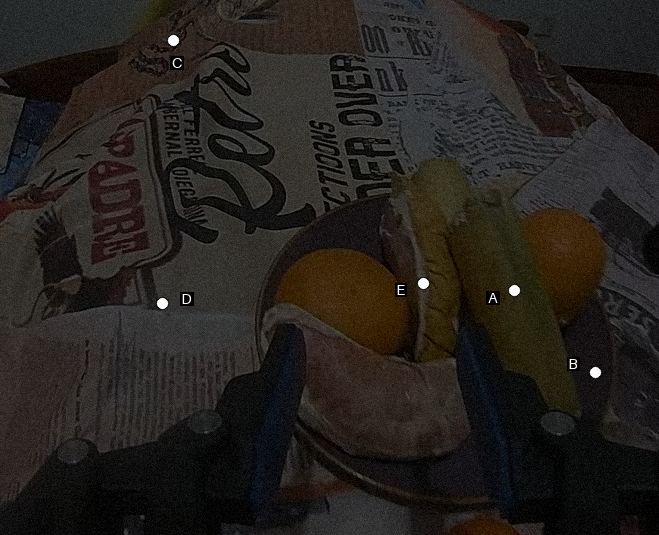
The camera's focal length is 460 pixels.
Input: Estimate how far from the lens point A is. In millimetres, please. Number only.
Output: 180
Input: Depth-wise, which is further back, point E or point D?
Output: point D
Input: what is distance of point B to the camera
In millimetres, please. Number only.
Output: 214
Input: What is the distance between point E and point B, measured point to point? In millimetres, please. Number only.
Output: 114
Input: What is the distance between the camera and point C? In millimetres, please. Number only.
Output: 505
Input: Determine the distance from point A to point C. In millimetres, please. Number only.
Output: 519
